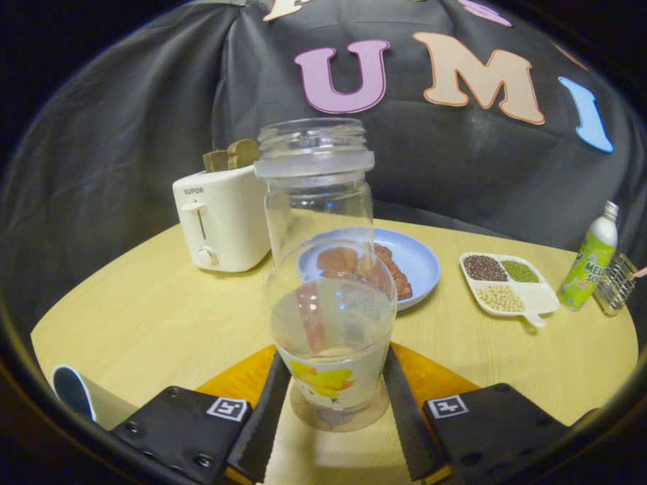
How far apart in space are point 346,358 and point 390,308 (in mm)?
32

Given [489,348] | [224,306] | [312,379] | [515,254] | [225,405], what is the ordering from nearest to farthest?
[225,405] → [312,379] → [489,348] → [224,306] → [515,254]

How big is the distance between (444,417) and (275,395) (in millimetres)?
78

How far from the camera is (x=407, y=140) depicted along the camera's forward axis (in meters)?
0.552

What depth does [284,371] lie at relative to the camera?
11.5 centimetres

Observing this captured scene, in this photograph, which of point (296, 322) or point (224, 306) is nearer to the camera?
point (296, 322)

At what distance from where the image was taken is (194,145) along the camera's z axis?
706 millimetres

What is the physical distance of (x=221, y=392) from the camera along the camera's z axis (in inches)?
3.08

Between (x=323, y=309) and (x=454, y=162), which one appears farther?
(x=454, y=162)

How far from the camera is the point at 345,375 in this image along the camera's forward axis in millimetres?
95

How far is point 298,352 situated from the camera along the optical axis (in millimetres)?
91

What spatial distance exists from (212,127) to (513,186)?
3.442ft

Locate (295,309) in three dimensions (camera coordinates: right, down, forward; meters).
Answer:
(-0.012, 0.030, 0.088)

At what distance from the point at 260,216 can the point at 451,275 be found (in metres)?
0.316

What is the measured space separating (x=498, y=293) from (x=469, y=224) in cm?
42.3

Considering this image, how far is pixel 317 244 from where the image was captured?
83mm

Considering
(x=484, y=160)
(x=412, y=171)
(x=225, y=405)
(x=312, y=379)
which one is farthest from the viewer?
(x=412, y=171)

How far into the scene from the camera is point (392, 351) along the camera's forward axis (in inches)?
4.88

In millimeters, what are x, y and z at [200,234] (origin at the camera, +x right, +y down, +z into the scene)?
(-188, -16, 321)

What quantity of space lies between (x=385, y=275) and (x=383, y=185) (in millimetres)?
630

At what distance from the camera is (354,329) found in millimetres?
86

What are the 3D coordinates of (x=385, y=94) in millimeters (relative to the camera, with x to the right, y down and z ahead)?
(157, -472, 497)

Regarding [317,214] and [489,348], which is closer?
[317,214]
